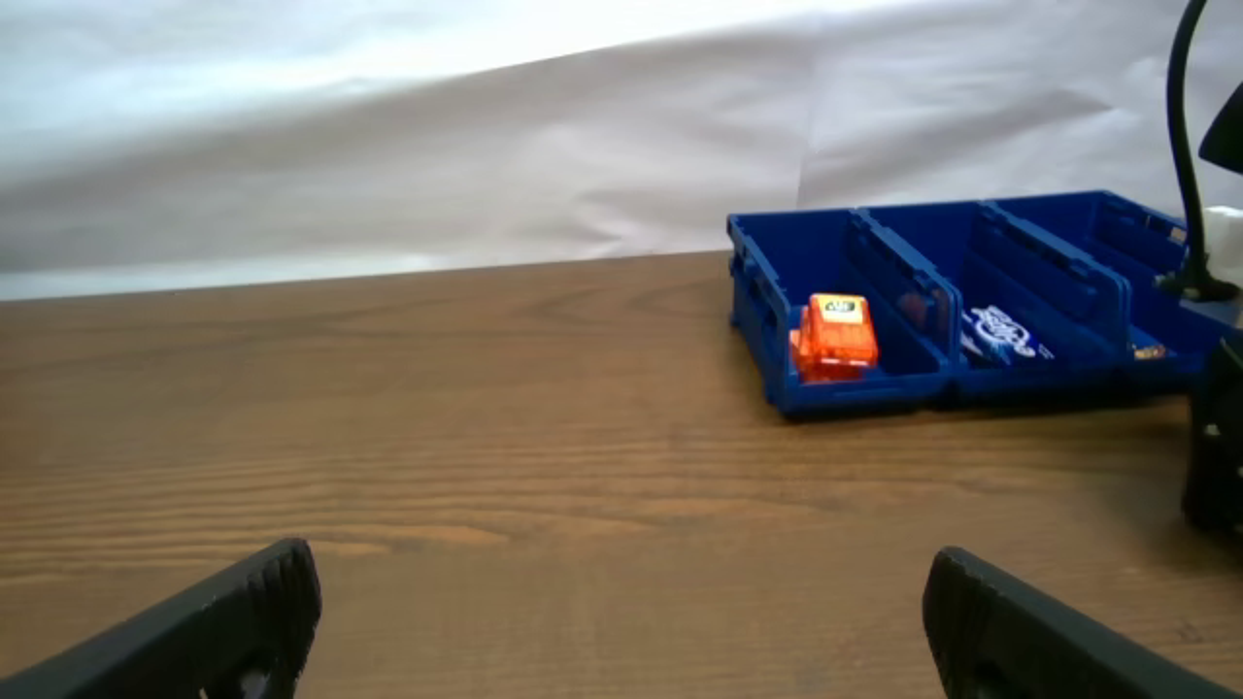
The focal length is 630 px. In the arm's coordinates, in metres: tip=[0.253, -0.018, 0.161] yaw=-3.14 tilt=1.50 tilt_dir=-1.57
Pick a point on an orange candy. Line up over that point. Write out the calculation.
Orange candy: at (836, 336)
Spot straight below the gripper: below the image
Error right in the image ≈ 0.120 m
Error up in the image ≈ 0.289 m
Image right, in the arm's axes = (cos(yaw), sin(yaw)) = (cos(-3.14), sin(-3.14)) = (-1.000, -0.002)
Image up, in the arm's axes = (-sin(yaw), cos(yaw)) = (0.002, -1.000)
Move = error right * image right + error up * image up = 0.120 * (-1.000, -0.002) + 0.289 * (0.002, -1.000) = (-0.119, -0.289) m
Goal = tip + move = (0.253, -0.018) + (-0.119, -0.289) = (0.134, -0.307) m
Distance to move = sqrt((-0.119)^2 + (-0.289)^2) = 0.313 m
Lined up before the move (within 0.02 m)? 0.313 >= 0.02, so no
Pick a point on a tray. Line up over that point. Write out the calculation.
Tray: at (933, 379)
Spot straight below the gripper: below the image
Error right in the image ≈ 0.169 m
Error up in the image ≈ 0.254 m
Image right, in the arm's axes = (cos(yaw), sin(yaw)) = (cos(-3.14), sin(-3.14)) = (-1.000, -0.002)
Image up, in the arm's axes = (-sin(yaw), cos(yaw)) = (0.002, -1.000)
Move = error right * image right + error up * image up = 0.169 * (-1.000, -0.002) + 0.254 * (0.002, -1.000) = (-0.168, -0.254) m
Goal = tip + move = (0.253, -0.018) + (-0.168, -0.254) = (0.085, -0.272) m
Distance to move = sqrt((-0.168)^2 + (-0.254)^2) = 0.305 m
Lined up before the move (within 0.02 m)? 0.305 >= 0.02, so no
